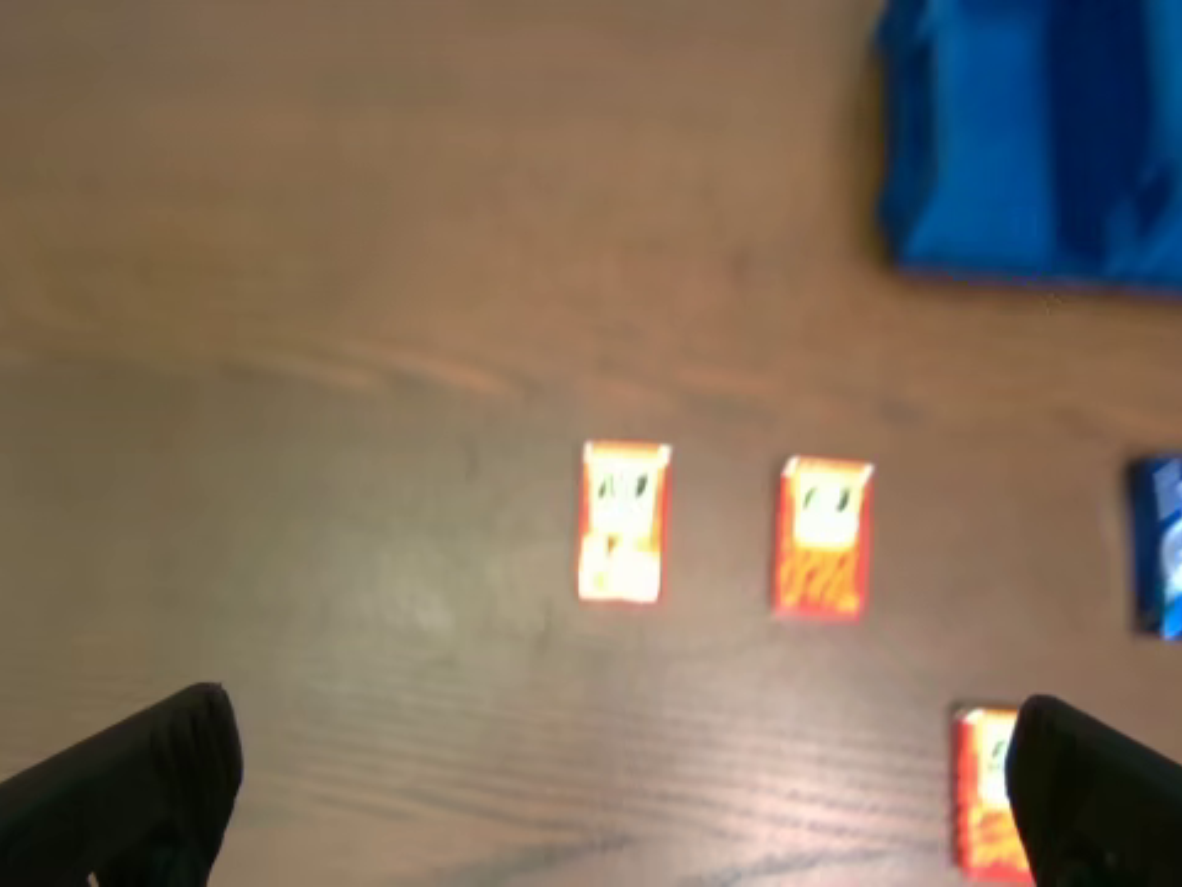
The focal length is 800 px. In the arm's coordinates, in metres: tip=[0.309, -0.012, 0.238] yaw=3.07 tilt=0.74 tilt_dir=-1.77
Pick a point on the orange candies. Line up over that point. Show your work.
Orange candies: at (624, 523)
Where the gripper would land: (576, 683)
Gap right in the image ≈ 0.018 m
Gap up in the image ≈ 0.067 m
Image right, in the arm's axes = (cos(yaw), sin(yaw)) = (cos(3.07), sin(3.07)) = (-0.997, 0.072)
Image up, in the arm's axes = (-sin(yaw), cos(yaw)) = (-0.072, -0.997)
Move = gap right × image right + gap up × image up = 0.018 × (-0.997, 0.072) + 0.067 × (-0.072, -0.997) = (-0.023, -0.066) m
Goal = tip + move = (0.309, -0.012) + (-0.023, -0.066) = (0.286, -0.078) m
Distance to move = √((-0.023)² + (-0.066)²) = 0.070 m
Lined up already (within 0.02 m)? 0.070 ≥ 0.02, so no
